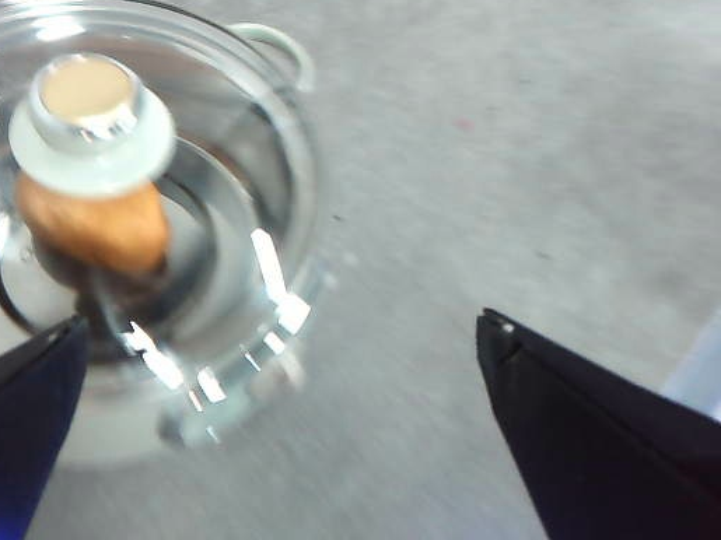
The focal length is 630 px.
Placing a thin print of this photo face up on a lightbox and looking down, which side would the potato appear on: left or right?
a) right
b) left
Answer: b
Suppose the image is mirrored across its vertical midline. Is the potato then right or left of centre?
a) left
b) right
Answer: b
To approach the knob from its side facing toward the gripper, should you come in from the left or right, in the camera's view?
a) right
b) left
Answer: a
